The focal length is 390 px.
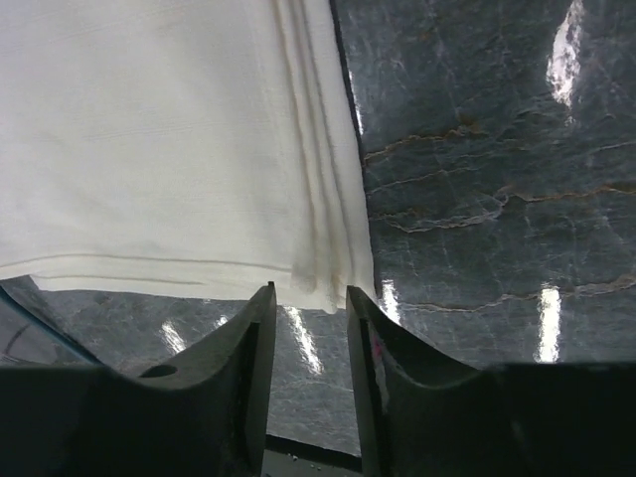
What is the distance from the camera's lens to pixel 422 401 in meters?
0.05

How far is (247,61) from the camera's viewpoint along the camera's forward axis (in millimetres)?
127

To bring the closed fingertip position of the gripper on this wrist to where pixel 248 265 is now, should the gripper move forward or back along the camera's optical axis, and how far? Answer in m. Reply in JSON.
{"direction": "forward", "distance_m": 0.032}

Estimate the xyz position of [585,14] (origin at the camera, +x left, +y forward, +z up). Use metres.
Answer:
(-0.064, 0.092, 0.054)

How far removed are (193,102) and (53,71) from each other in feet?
0.23

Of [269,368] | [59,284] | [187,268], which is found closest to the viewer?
[269,368]

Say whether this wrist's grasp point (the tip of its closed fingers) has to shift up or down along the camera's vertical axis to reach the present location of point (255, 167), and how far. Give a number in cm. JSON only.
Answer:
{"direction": "up", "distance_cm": 4.8}

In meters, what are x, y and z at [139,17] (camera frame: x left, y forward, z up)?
(0.060, 0.132, 0.076)

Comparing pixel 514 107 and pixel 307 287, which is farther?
pixel 307 287

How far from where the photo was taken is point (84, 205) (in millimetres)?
203

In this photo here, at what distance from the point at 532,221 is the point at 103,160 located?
0.18 meters

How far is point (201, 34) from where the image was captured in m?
0.13

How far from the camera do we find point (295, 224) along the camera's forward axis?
0.16m

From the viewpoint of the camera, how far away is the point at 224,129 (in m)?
0.14

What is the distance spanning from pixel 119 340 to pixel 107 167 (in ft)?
0.53

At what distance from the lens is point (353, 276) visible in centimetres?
16.1

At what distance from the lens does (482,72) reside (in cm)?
10.6

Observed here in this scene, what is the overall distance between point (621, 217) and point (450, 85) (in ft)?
0.21

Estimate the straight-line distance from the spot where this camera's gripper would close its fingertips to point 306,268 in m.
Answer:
0.02

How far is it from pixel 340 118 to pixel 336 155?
0.043 ft

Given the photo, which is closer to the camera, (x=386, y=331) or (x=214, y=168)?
(x=386, y=331)

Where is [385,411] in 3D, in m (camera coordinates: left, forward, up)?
(-0.012, 0.067, -0.030)

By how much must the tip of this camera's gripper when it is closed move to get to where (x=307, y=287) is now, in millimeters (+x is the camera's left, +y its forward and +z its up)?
(2, 20, 0)

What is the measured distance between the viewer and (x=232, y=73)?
0.13m

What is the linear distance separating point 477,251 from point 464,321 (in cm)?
3.5

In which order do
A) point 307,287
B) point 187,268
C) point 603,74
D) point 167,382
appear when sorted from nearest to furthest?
1. point 167,382
2. point 603,74
3. point 307,287
4. point 187,268

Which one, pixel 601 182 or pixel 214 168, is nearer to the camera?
pixel 601 182
